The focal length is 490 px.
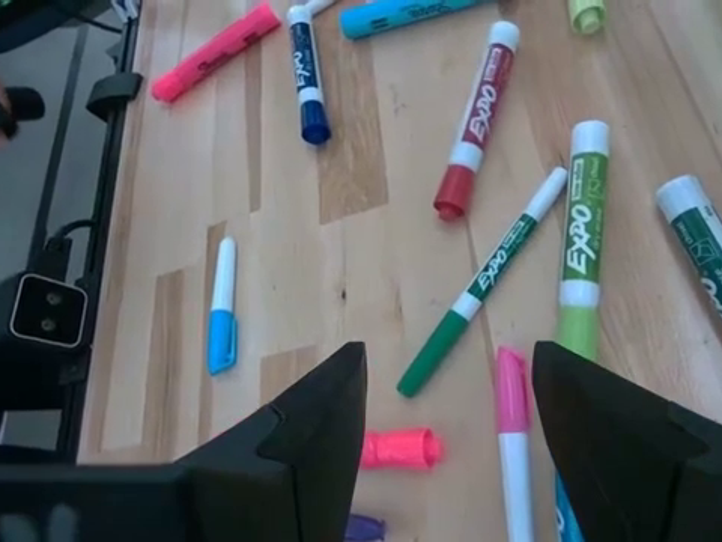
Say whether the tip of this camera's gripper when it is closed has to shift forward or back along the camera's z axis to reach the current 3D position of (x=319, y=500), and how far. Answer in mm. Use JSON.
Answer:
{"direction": "back", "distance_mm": 38}

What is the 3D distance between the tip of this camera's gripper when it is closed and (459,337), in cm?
12.8

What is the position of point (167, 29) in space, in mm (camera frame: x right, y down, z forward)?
(-173, -218, 458)

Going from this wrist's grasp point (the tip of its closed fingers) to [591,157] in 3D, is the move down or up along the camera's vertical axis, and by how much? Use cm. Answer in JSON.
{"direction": "up", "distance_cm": 7.3}

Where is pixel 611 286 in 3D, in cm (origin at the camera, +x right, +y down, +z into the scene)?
(11.3, 0.7, 21.1)

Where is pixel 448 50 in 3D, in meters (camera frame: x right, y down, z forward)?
(0.055, -0.137, 0.302)

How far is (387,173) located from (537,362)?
0.205 metres

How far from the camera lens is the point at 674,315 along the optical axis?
7.68 inches

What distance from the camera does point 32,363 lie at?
0.361 metres

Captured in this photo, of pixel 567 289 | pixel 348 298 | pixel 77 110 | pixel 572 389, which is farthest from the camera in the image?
pixel 77 110

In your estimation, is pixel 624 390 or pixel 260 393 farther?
pixel 260 393

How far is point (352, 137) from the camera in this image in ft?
1.021

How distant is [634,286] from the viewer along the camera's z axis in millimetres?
206

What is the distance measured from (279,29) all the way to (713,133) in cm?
30.9

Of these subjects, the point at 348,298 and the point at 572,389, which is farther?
the point at 348,298

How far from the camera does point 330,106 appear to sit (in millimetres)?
330

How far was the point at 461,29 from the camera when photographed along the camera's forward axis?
0.303 metres

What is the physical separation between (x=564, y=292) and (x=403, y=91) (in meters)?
0.168

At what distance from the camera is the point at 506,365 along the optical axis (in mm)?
212

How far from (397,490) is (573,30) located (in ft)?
0.855

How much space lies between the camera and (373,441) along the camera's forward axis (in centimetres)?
22.3

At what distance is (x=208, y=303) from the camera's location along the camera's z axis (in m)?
0.316

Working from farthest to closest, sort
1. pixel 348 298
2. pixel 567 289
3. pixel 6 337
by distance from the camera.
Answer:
pixel 6 337, pixel 348 298, pixel 567 289

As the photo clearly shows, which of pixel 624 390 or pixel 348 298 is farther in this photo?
pixel 348 298

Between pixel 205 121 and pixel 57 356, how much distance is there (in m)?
0.194

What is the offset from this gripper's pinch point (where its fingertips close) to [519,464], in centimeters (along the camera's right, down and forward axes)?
(4.5, 6.0, 8.8)

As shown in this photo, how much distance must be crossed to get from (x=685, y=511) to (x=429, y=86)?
0.926ft
